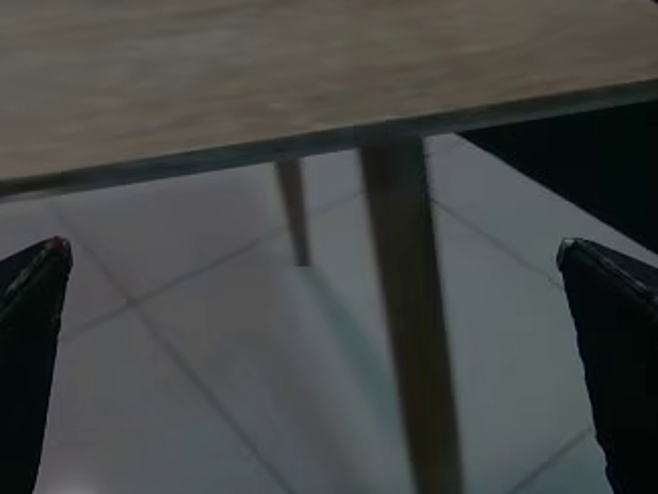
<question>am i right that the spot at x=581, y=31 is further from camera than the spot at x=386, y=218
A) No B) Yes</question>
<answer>A) No</answer>
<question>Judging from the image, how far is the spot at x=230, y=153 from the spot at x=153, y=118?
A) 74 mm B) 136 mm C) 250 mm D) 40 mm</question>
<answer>D) 40 mm</answer>
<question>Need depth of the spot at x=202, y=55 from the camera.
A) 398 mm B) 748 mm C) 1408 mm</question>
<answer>A) 398 mm</answer>
